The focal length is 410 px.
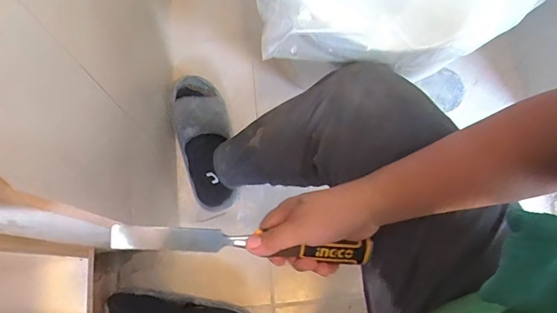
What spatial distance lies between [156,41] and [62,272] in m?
0.46

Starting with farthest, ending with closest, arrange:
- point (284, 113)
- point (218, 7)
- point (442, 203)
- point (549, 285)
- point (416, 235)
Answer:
1. point (218, 7)
2. point (284, 113)
3. point (416, 235)
4. point (442, 203)
5. point (549, 285)

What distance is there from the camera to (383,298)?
18.49 inches

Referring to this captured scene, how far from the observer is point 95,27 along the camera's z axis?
51.3 centimetres

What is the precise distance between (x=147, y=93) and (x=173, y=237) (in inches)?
16.76

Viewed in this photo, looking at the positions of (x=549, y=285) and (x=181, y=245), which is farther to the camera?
(x=181, y=245)

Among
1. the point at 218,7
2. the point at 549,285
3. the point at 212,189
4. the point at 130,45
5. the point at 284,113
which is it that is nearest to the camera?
the point at 549,285

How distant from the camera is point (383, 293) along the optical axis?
46.9 cm

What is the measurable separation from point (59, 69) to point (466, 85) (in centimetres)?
77.2

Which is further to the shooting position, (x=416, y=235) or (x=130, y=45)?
(x=130, y=45)

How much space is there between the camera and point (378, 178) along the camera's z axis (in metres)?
0.39

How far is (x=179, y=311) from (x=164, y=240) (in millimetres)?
350

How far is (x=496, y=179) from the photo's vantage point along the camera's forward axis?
37.5 centimetres

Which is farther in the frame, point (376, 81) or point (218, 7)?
point (218, 7)

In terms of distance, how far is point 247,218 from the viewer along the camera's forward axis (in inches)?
32.74

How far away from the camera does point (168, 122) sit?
82.6cm

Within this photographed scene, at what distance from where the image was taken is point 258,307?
79.6cm

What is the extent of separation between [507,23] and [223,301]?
2.285 ft

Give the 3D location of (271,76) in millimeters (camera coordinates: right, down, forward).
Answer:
(-15, -178, 902)

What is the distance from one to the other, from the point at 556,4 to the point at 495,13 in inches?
2.81

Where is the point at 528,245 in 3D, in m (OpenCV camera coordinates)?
(0.168, 0.060, 0.273)

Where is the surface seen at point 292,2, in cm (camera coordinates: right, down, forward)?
(1.6, -17.9, 47.3)

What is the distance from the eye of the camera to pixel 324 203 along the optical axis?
388mm
